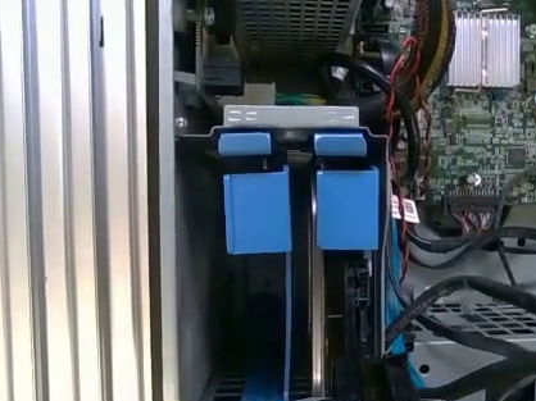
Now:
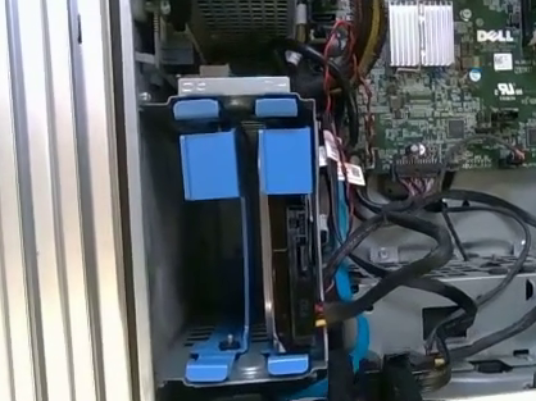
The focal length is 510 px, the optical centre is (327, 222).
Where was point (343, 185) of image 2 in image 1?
[397, 223]
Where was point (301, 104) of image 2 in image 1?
[372, 141]
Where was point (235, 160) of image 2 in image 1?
[288, 206]
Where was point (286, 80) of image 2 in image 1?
[353, 110]
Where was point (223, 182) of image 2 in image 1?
[272, 233]
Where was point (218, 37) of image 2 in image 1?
[259, 48]
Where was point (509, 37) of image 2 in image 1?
out of view
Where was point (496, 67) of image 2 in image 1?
out of view
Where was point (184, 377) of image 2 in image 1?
out of view
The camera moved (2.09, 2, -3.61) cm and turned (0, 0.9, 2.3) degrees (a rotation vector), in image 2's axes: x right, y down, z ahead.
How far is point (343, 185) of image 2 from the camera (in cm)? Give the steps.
In image 1: (397, 223)
Lens distortion: small
With the camera's turn undone = (397, 223) rotated by (0, -0.9, -2.3) degrees = (389, 220)
Disparity in x = 389 - 343 = 46 px
Pixels from centre = 389 - 327 = 62 px
Depth = (focal length · move right - pixels from centre · move ahead) / disparity = (510 · 2.09 - 62 · (-3.61)) / 46 = (1065.9 - (-223.82)) / 46 = 1289.72 / 46 = 28.0 cm
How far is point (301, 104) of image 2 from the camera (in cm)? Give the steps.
In image 1: (372, 141)
Lens distortion: small
With the camera's turn undone = (372, 141) rotated by (0, -0.9, -2.3) degrees = (361, 140)
Disparity in x = 361 - 301 = 60 px
Pixels from centre = 361 - 327 = 34 px
Depth = (focal length · move right - pixels from centre · move ahead) / disparity = (510 · 2.09 - 34 · (-3.61)) / 60 = (1065.9 - (-122.74)) / 60 = 1188.64 / 60 = 19.8 cm
